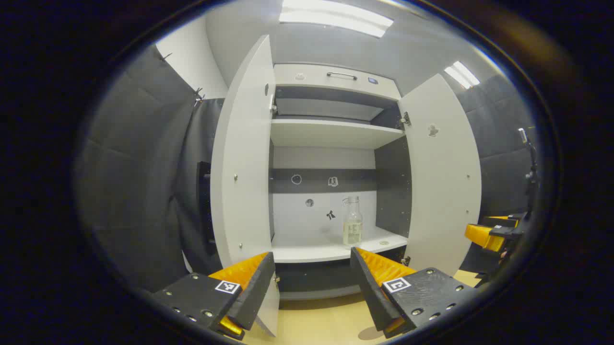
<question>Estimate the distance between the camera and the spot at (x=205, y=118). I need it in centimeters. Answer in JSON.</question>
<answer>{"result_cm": 101.2}</answer>
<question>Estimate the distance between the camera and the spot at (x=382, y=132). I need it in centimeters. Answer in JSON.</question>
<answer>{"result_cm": 48.9}</answer>
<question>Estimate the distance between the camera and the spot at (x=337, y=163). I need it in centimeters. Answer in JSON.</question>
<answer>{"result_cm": 70.6}</answer>
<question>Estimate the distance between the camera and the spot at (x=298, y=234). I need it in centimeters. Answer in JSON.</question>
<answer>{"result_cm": 66.5}</answer>
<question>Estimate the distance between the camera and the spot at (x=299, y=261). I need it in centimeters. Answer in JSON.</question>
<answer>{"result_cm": 41.5}</answer>
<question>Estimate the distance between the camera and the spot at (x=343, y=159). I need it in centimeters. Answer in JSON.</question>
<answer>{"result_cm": 70.9}</answer>
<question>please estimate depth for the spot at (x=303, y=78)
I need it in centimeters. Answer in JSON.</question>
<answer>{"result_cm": 44.7}</answer>
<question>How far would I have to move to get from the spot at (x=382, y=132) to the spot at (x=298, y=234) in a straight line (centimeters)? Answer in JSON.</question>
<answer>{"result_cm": 60.6}</answer>
